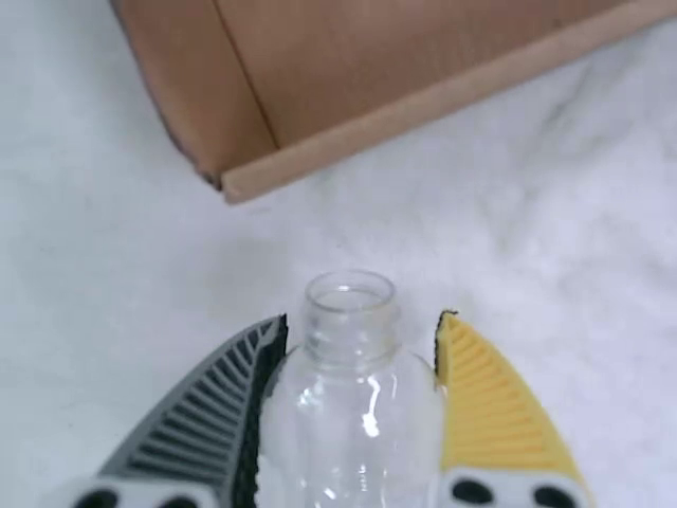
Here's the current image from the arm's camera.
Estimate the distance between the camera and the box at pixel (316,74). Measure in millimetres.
Roughly 124 millimeters from the viewpoint.
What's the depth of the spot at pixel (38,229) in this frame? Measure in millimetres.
I'd say 142 millimeters.
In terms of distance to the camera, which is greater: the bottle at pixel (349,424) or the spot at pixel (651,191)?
That would be the spot at pixel (651,191).
